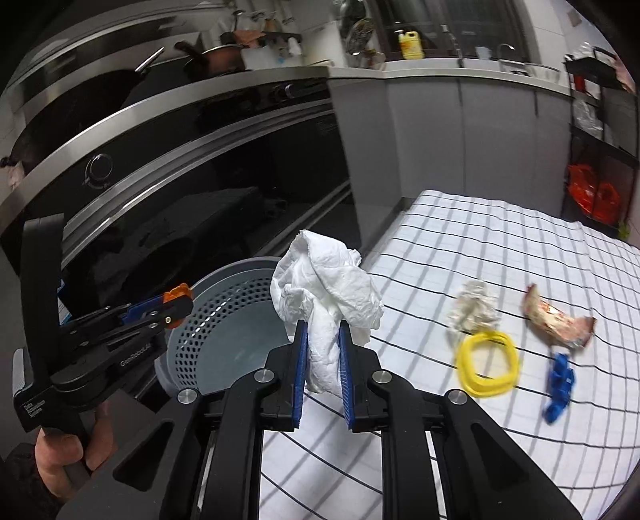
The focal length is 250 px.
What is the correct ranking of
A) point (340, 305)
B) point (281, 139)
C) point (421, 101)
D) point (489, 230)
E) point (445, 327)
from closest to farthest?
point (340, 305), point (445, 327), point (489, 230), point (281, 139), point (421, 101)

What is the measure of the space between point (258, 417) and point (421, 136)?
4.105 ft

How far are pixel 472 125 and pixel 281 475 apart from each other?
4.113 feet

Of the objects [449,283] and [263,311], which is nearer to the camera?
[449,283]

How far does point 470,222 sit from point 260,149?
46.6 cm

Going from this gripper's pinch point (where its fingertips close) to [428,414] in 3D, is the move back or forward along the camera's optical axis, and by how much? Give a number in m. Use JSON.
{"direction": "back", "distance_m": 0.066}

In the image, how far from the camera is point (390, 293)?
309 mm

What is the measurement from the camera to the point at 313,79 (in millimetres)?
543

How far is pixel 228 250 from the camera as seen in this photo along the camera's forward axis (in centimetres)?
50.4

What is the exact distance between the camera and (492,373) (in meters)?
0.190

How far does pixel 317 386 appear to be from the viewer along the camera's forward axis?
0.125 metres

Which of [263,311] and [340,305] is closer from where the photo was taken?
[340,305]

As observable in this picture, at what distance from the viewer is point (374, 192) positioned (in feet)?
3.244

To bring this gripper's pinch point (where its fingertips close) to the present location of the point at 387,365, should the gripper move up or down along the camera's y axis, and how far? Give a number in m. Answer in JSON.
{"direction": "down", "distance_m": 0.059}

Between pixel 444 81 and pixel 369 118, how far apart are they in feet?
1.375

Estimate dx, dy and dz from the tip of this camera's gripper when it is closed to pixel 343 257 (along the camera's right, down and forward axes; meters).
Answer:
(0.010, -0.045, 0.001)

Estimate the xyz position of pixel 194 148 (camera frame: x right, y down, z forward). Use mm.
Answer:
(-236, -232, 371)

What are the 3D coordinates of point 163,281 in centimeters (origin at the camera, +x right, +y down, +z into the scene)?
(-30.3, 1.6, 40.0)

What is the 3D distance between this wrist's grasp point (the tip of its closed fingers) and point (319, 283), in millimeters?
31

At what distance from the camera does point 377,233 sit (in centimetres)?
110.2

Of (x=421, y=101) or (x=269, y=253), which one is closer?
(x=269, y=253)

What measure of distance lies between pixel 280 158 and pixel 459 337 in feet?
1.761

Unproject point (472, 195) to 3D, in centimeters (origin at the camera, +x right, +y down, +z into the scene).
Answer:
(74.5, -38.2, 100.4)

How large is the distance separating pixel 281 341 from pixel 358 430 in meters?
0.462

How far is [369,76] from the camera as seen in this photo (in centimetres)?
74.8

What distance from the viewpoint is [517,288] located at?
25.4 cm

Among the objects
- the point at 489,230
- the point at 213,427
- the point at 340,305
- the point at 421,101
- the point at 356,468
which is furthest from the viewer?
the point at 421,101
